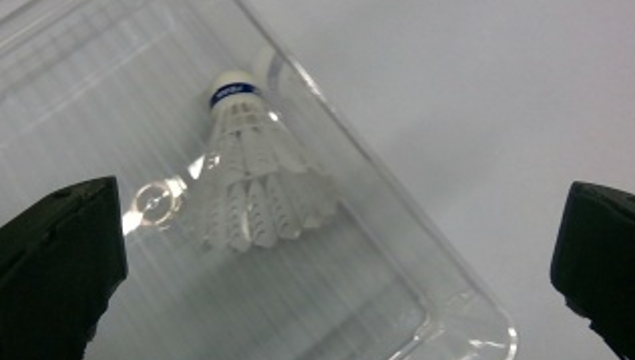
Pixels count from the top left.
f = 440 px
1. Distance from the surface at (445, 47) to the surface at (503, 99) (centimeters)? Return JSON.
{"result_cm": 4.0}
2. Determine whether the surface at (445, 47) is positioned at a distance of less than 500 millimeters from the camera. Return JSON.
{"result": true}
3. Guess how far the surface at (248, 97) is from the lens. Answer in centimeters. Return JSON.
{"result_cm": 19.5}
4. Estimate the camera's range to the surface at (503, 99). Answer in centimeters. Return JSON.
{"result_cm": 22.7}
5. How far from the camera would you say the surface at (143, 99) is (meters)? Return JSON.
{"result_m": 0.223}
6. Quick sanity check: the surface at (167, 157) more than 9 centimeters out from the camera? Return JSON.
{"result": true}
